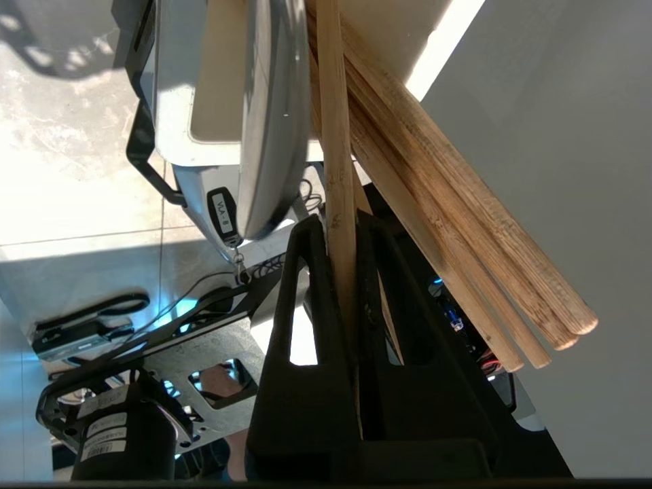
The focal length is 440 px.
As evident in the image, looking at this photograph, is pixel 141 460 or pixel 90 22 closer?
pixel 141 460

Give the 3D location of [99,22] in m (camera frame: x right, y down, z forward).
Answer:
(-0.316, -0.310, 0.597)

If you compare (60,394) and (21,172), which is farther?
(21,172)

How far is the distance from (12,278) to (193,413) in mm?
790

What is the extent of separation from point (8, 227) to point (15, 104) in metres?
0.30

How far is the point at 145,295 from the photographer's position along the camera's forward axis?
1.20 meters

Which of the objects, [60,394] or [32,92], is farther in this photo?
[32,92]

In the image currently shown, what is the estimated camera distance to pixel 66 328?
118.2cm

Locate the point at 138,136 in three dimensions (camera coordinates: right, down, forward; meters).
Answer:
(-0.234, -0.134, 0.536)

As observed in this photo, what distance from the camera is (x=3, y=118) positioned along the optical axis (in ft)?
2.16

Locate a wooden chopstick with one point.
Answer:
(337, 135)

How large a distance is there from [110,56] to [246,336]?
508mm

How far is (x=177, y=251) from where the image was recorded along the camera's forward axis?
1075 mm

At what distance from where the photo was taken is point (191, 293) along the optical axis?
1.24m

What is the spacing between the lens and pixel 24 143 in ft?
2.30

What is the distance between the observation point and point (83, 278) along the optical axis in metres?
1.05

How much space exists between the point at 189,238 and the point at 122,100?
411 mm

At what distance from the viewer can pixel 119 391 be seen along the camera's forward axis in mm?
389
